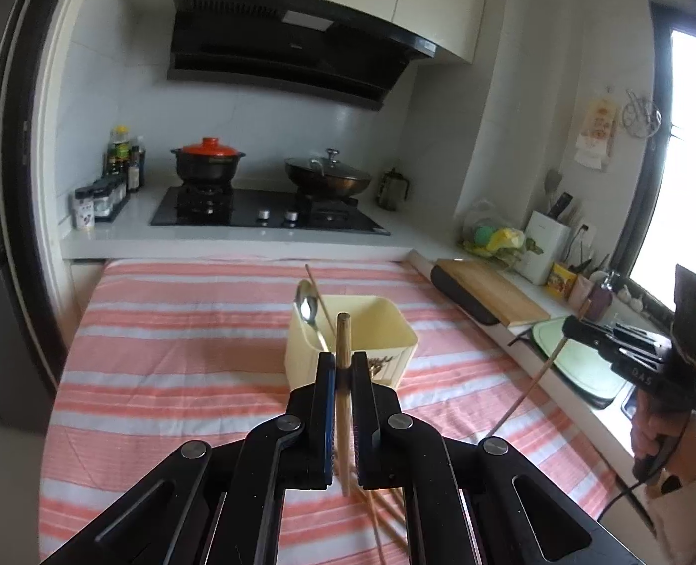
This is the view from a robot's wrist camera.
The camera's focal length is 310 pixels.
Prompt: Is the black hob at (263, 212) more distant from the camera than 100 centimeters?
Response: no

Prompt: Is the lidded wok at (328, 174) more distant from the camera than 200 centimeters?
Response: no

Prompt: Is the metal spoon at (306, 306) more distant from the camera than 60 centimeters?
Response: no

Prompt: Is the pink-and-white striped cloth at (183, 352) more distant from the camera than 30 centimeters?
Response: yes

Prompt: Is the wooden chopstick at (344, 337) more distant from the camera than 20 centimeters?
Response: no

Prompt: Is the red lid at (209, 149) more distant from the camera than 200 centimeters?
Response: no

